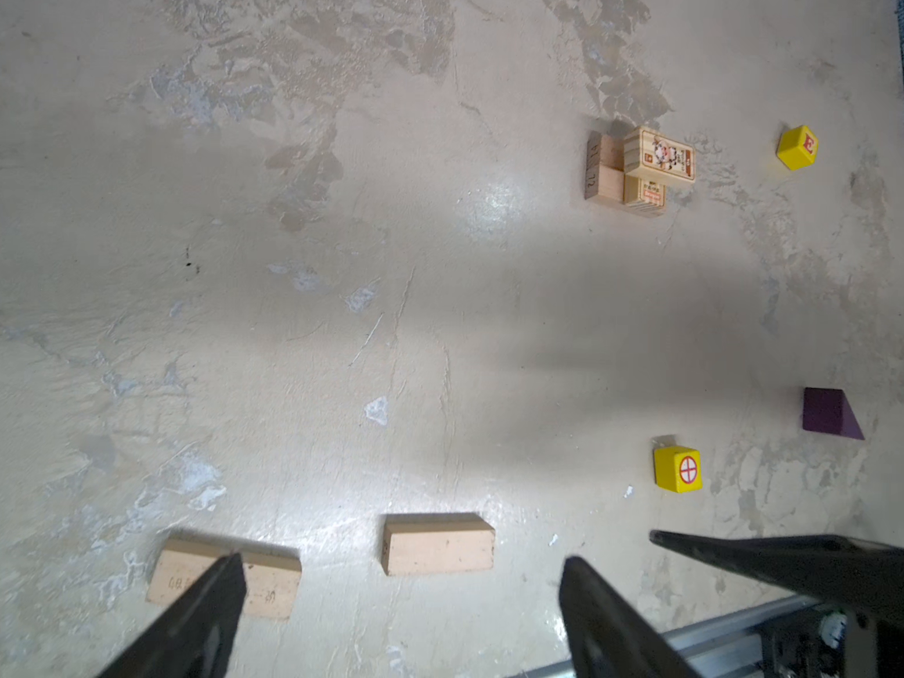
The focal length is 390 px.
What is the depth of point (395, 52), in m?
0.28
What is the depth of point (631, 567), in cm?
31.8
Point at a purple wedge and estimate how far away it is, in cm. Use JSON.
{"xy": [828, 415], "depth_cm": 38.8}
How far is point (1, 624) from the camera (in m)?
0.19
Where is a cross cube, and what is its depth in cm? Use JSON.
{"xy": [678, 469], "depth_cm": 31.6}
